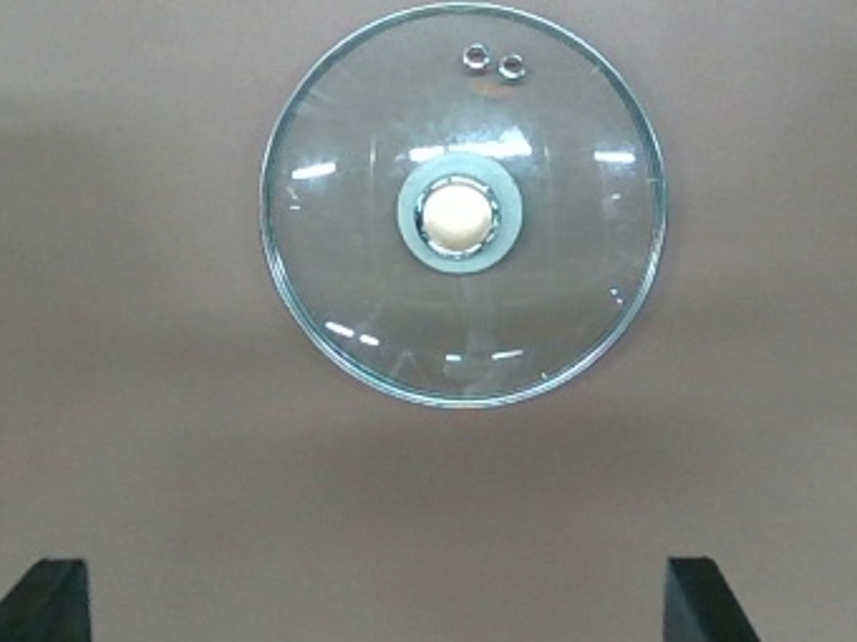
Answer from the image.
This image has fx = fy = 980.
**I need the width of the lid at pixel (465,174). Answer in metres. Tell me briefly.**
I'd say 0.235m.

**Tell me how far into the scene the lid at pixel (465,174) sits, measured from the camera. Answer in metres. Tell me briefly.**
Maybe 0.535m.

